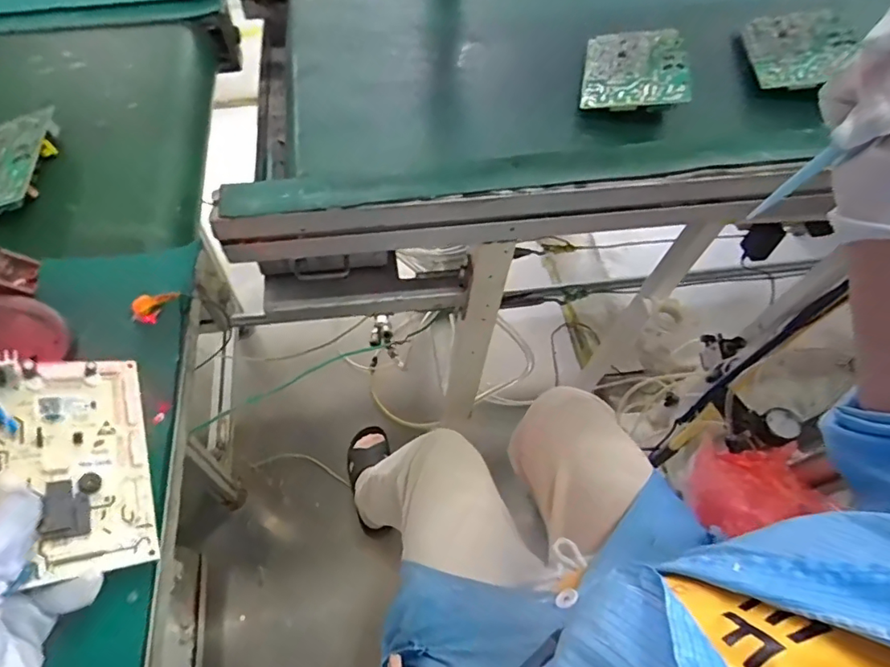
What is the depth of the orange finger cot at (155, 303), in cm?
43.2
